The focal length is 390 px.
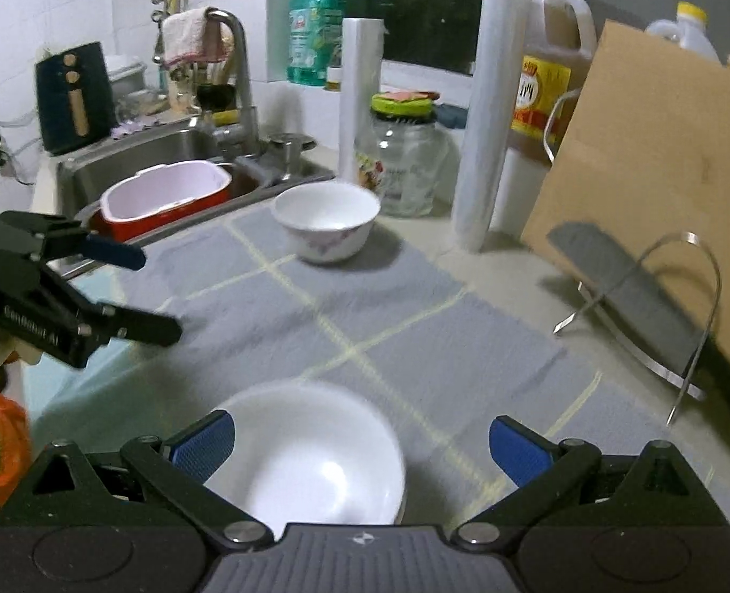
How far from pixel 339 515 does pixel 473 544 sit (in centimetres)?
16.1

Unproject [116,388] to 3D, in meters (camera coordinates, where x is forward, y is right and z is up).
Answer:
(0.267, -0.199, -0.071)

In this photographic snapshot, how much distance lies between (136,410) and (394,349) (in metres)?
0.21

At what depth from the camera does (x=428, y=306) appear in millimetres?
362

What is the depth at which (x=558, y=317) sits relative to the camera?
363 mm

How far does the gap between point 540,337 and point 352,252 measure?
19.9cm

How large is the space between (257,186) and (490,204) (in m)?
0.35

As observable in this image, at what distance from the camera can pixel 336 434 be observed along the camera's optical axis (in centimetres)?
20.4

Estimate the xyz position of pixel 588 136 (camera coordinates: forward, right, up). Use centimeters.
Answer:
(29.5, 19.9, 14.7)

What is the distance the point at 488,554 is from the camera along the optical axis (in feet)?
0.15

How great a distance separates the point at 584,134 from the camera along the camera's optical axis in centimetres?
29.8

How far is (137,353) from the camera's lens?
29.7cm

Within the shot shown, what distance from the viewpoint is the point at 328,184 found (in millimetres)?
432

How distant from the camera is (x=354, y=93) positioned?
1.585ft

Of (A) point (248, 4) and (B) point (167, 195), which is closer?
(B) point (167, 195)

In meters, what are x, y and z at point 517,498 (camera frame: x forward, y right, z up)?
(0.064, 0.029, -0.037)

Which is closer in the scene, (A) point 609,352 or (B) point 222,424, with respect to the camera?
(B) point 222,424

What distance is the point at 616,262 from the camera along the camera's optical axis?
0.937 ft

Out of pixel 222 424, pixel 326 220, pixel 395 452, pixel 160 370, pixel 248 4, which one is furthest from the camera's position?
pixel 248 4

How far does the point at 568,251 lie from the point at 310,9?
25.90 inches

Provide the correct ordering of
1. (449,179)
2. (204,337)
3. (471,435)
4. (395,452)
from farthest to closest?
(449,179)
(204,337)
(471,435)
(395,452)

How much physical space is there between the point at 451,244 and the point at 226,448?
0.38m
